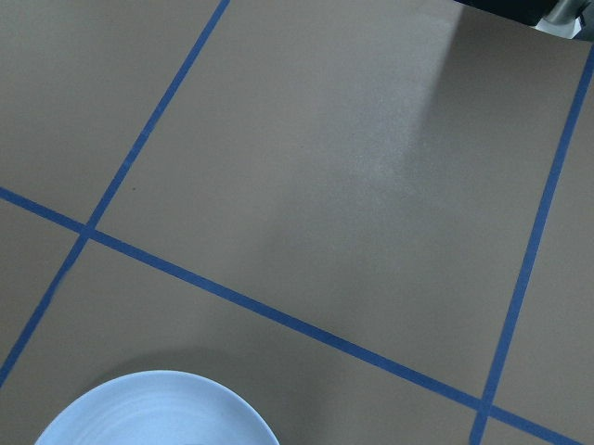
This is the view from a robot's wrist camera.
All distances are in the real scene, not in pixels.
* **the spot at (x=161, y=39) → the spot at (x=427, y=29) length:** 30 cm.
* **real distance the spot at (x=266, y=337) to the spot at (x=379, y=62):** 31 cm.
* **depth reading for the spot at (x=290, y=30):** 48 cm.
